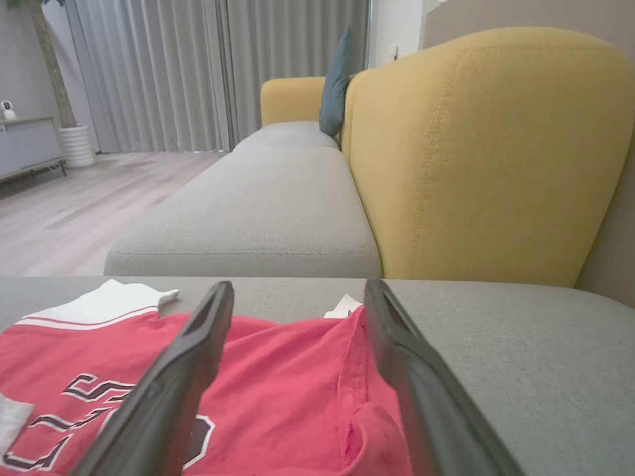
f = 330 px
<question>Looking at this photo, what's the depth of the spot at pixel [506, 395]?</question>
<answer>~26.1 cm</answer>
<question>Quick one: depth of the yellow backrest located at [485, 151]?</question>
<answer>~47.2 cm</answer>
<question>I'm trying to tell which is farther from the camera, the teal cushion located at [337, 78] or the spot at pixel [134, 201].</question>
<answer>The spot at pixel [134, 201]</answer>
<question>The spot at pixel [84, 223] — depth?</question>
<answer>~169.0 cm</answer>
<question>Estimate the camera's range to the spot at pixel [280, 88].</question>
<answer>~271.2 cm</answer>
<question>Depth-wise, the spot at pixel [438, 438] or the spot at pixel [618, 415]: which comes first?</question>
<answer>The spot at pixel [438, 438]</answer>
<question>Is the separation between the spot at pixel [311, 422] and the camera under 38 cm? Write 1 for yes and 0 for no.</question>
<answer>1</answer>
